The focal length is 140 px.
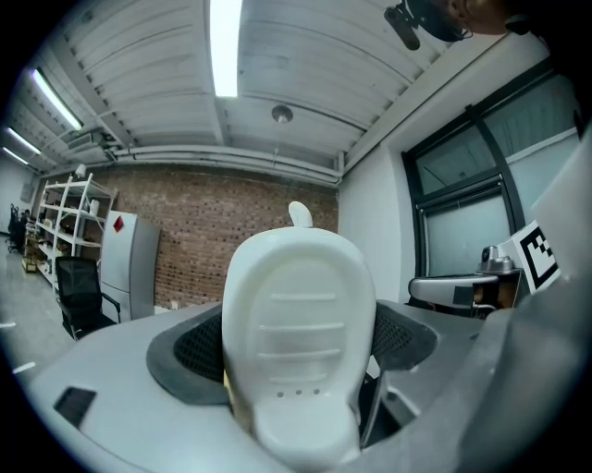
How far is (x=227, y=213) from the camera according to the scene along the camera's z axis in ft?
5.687

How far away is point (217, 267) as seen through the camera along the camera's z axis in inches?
63.35

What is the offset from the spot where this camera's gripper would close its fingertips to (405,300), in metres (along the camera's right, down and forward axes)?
(0.928, 0.520, 0.856)

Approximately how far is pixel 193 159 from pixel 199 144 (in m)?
0.320

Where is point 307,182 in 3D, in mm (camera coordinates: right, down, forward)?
(158, -840, 2145)

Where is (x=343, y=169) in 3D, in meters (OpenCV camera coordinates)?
(0.648, -0.924, 1.809)

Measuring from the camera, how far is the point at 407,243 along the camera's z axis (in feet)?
3.500

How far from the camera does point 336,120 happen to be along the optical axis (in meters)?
1.319

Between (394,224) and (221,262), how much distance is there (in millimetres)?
1982

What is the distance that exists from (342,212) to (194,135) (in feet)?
8.191

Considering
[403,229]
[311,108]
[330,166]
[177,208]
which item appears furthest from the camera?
[330,166]

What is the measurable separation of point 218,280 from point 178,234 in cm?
82.4

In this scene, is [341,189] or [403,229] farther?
[341,189]

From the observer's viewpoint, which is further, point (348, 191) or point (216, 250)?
point (348, 191)

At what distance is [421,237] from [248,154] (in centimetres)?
208.0

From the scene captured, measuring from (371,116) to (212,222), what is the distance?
91.34 inches

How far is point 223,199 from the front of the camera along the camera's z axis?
1.743 metres

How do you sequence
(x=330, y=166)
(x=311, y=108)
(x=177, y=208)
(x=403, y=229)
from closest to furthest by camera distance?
(x=403, y=229) → (x=311, y=108) → (x=177, y=208) → (x=330, y=166)

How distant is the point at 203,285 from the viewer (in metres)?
1.522

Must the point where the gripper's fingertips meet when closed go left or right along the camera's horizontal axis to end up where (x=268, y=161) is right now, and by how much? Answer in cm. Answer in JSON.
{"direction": "left", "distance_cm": 38.6}

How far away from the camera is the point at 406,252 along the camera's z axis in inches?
41.28

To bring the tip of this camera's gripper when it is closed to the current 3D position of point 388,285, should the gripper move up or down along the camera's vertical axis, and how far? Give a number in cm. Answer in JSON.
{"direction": "down", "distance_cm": 41.7}

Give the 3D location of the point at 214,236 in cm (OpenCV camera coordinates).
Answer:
(-108.1, 1.6, 164.9)

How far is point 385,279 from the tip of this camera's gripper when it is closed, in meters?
1.376

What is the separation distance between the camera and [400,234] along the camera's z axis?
106.2cm

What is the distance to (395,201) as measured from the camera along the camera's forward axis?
1.147 metres

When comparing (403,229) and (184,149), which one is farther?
(184,149)
